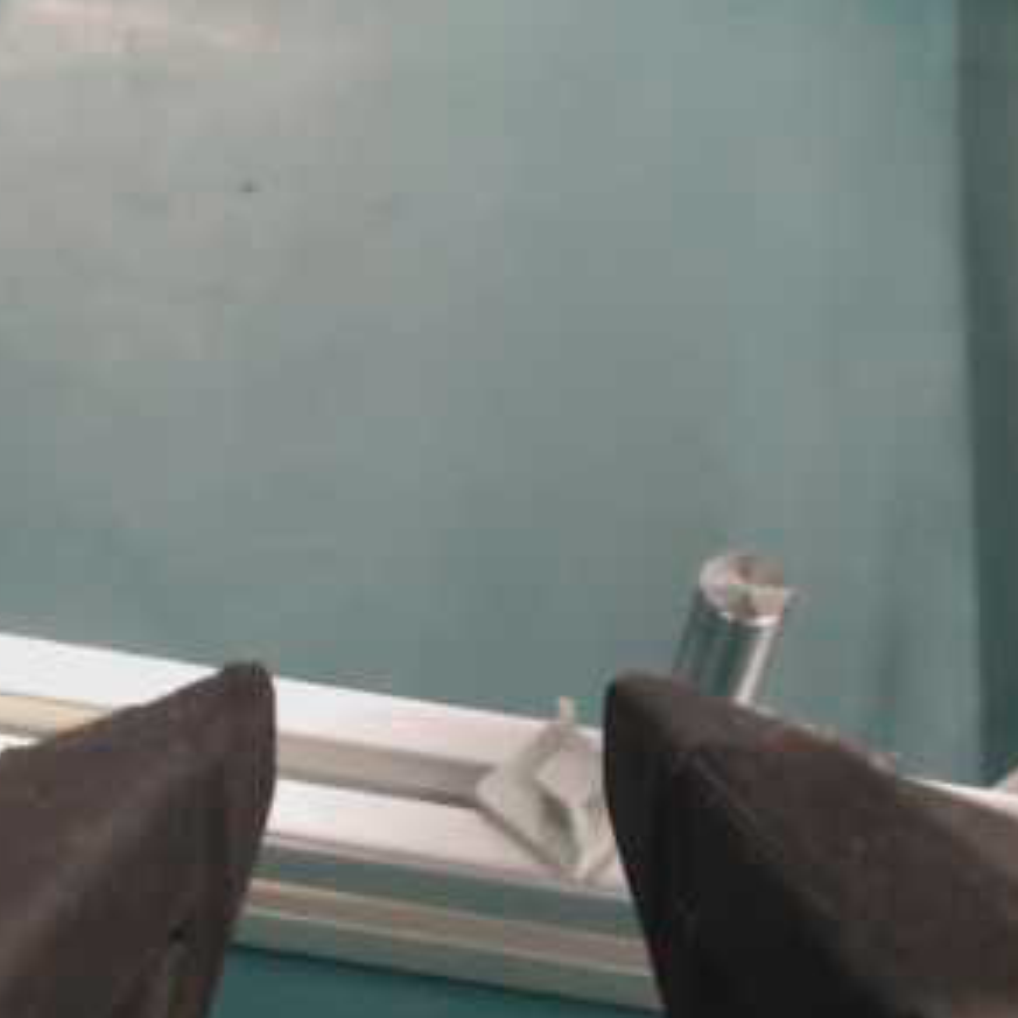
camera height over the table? 29.8 cm
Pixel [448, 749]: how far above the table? 2.8 cm
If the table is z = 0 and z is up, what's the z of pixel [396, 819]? 2.9 cm
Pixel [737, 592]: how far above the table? 8.0 cm
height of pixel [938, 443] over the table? 0.0 cm
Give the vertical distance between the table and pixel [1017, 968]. 24.0 cm
